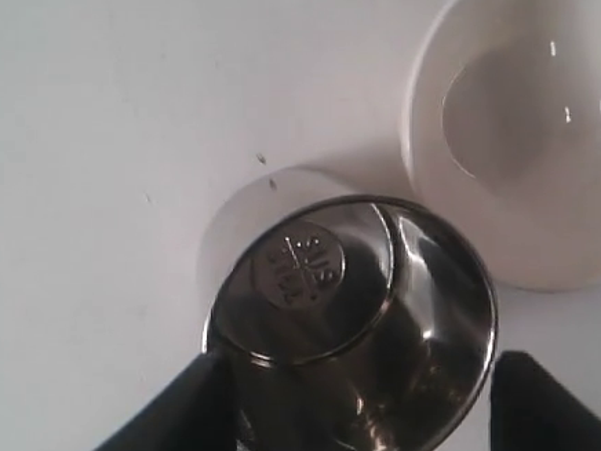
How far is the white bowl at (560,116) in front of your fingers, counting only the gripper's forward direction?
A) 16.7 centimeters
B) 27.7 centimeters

A

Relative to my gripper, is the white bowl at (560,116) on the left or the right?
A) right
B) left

A

